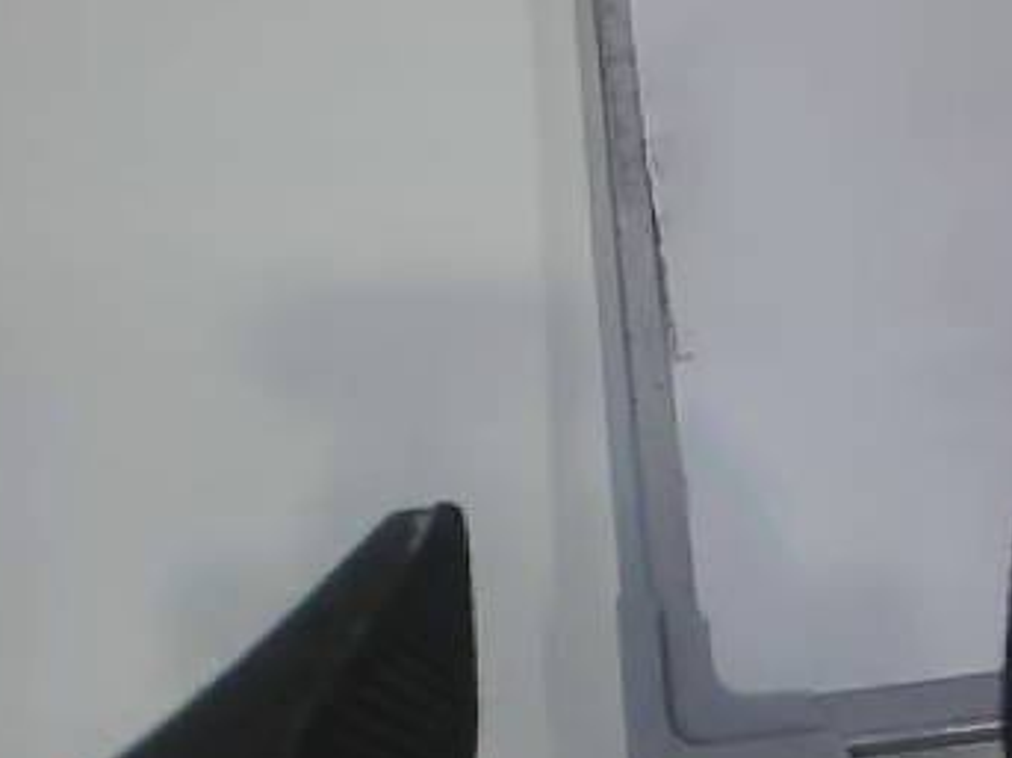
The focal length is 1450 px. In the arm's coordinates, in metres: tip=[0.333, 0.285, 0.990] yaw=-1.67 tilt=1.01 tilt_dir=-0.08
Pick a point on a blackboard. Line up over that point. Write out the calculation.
Blackboard: pixel (615, 160)
Spot straight below the gripper: below the picture
Gap right in the picture ≈ -0.040 m
Gap up in the picture ≈ 0.229 m
Picture right, in the arm's axes = (cos(yaw), sin(yaw)) = (cos(-1.67), sin(-1.67)) = (-0.099, -0.995)
Picture up, in the arm's axes = (-sin(yaw), cos(yaw)) = (0.995, -0.099)
Move = gap right × picture right + gap up × picture up = -0.040 × (-0.099, -0.995) + 0.229 × (0.995, -0.099) = (0.232, 0.017) m
New position = tip + move = (0.333, 0.285) + (0.232, 0.017) = (0.565, 0.302) m
Length of the move = √(0.232² + 0.017²) = 0.233 m
Already lined up (within 0.02 m)? 0.233 ≥ 0.02, so no
